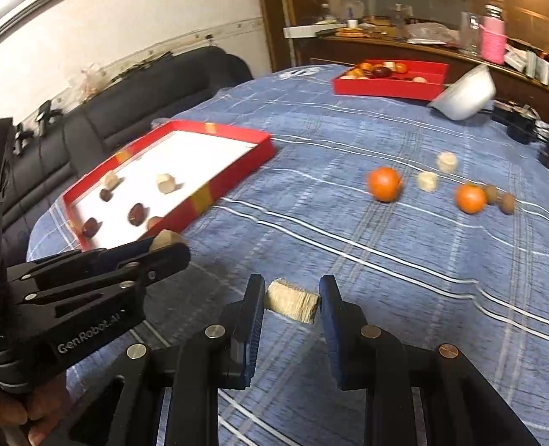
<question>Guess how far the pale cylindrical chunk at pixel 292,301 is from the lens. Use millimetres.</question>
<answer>Somewhere near 110 mm.</answer>
